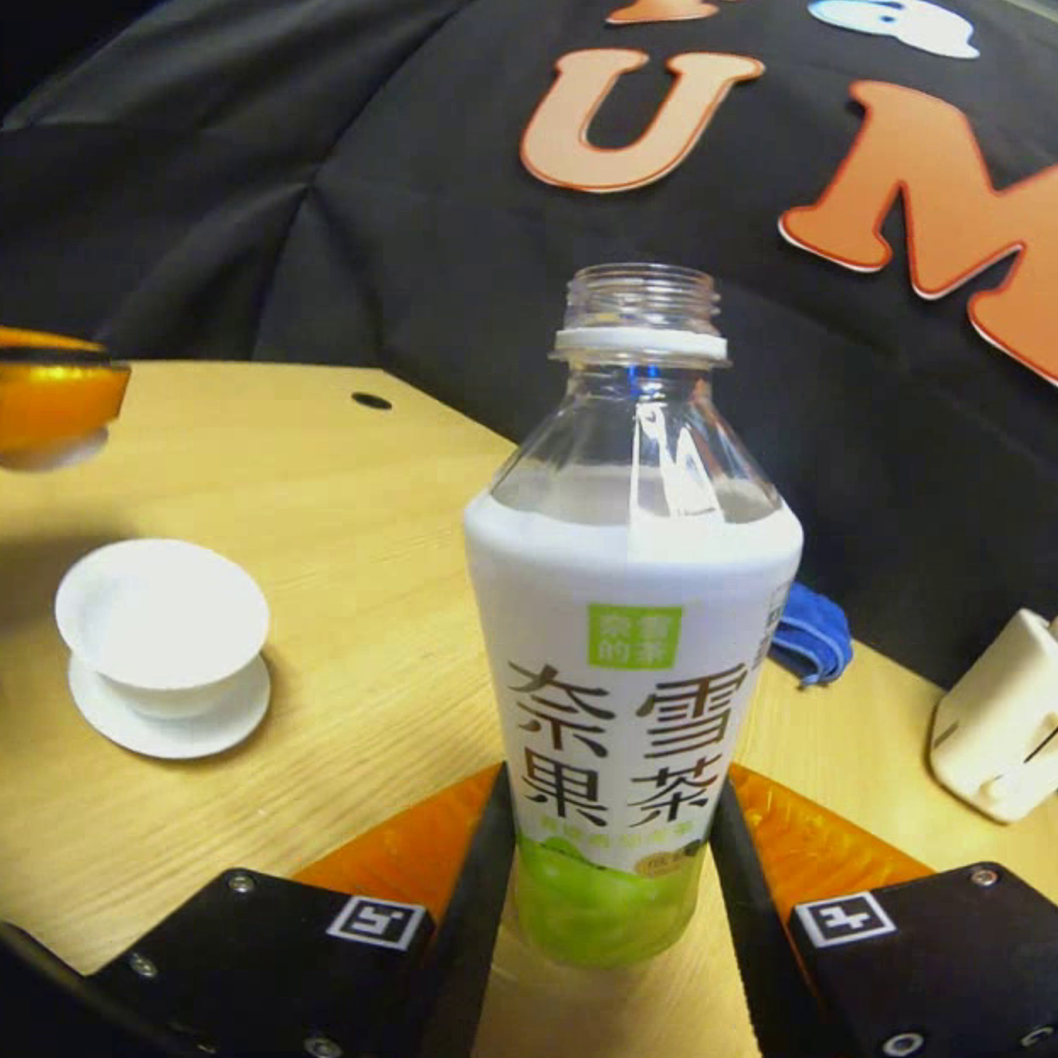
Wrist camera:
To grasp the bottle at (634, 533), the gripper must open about 5cm.
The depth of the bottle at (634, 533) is 7cm.
